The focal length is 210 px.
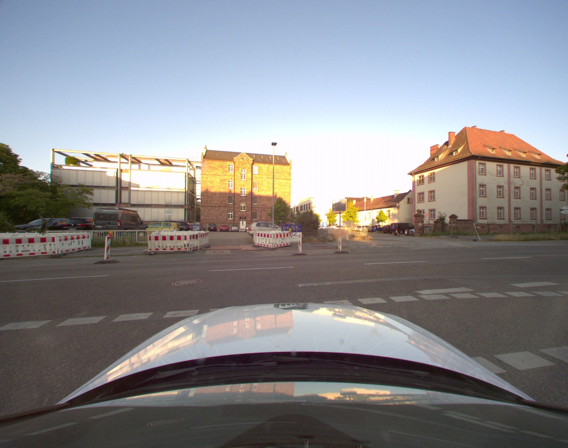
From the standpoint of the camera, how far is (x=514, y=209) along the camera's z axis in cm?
3358

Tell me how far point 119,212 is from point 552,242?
3772cm

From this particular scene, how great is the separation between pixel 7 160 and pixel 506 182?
8342 cm

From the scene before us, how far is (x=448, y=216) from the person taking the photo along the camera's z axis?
1380 inches

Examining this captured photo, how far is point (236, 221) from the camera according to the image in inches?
2051

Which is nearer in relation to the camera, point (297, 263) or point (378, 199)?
point (297, 263)

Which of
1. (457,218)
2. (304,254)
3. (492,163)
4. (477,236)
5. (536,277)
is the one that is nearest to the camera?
(536,277)

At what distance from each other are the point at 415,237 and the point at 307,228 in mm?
13099

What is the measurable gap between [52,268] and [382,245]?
17919mm

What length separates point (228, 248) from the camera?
13.4 metres

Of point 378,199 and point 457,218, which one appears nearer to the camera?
point 457,218

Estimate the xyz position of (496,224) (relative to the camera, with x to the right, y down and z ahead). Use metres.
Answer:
(31.88, 0.27, 32.44)

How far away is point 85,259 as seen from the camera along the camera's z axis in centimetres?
997

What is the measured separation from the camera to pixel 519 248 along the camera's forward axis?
45.2 ft

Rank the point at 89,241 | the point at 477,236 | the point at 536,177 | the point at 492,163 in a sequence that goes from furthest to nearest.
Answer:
1. the point at 536,177
2. the point at 492,163
3. the point at 477,236
4. the point at 89,241

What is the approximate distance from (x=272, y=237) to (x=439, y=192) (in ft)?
117

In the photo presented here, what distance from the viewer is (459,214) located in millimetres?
33367

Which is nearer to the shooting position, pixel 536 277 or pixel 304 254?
pixel 536 277

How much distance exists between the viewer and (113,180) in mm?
46447

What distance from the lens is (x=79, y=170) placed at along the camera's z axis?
45.0m

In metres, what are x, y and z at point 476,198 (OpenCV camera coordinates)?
(27.98, -3.52, 31.46)

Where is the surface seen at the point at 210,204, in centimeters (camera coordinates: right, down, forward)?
(-1867, -436, 5132)

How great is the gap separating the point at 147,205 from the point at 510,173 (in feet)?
225
